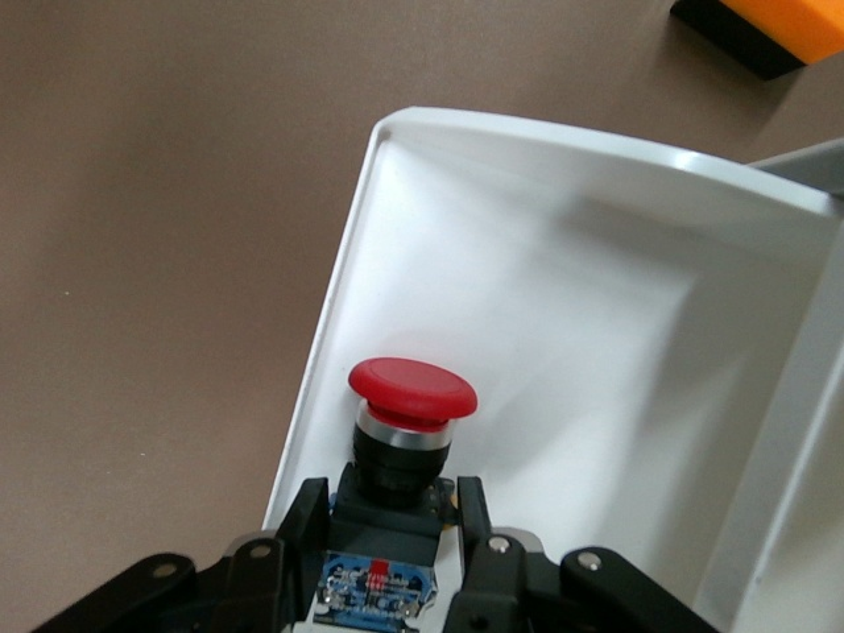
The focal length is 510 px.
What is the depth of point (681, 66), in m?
0.302
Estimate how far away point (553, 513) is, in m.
0.182
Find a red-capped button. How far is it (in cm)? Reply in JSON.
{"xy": [405, 388], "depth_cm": 14.3}
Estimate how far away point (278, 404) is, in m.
0.323
